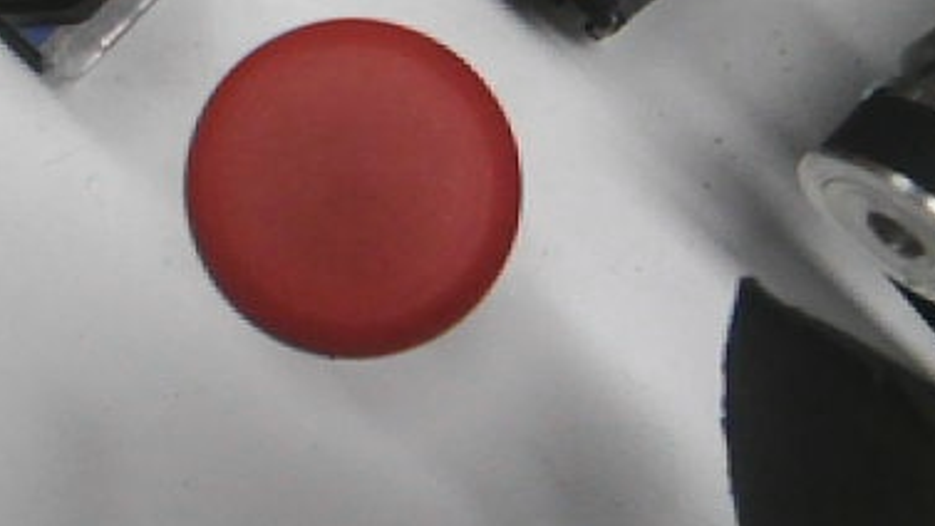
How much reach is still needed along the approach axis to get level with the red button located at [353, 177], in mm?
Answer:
29 mm.
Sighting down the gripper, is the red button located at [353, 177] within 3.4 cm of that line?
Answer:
Yes.
